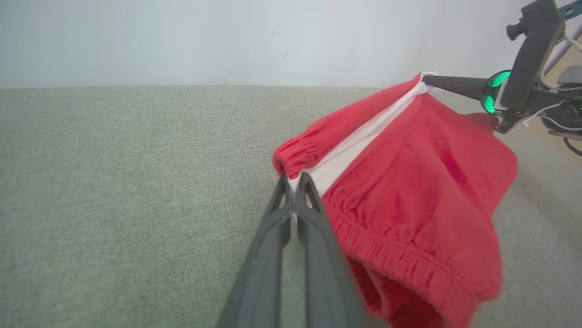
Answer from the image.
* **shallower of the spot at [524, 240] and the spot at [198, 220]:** spot at [198, 220]
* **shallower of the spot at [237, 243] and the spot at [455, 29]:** spot at [237, 243]
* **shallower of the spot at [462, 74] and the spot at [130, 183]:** spot at [130, 183]
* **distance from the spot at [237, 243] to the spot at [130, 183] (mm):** 82
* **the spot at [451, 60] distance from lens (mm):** 652
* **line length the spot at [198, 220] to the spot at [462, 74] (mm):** 918
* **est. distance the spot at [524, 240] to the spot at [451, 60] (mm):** 665
